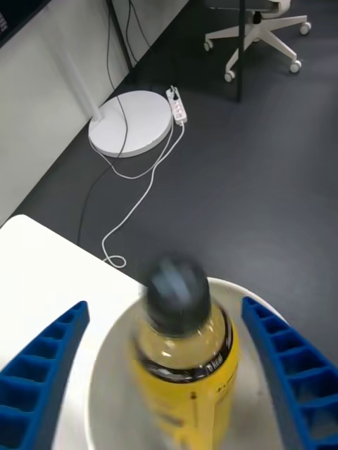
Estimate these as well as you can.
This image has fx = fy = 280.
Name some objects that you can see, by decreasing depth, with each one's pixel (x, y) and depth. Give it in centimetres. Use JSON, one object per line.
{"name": "white office chair", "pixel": [261, 24], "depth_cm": 176.7}
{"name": "white round stand base", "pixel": [148, 114], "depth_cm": 175.8}
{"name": "white power strip", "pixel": [179, 112], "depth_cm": 171.7}
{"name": "white bowl", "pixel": [119, 418], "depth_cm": 29.1}

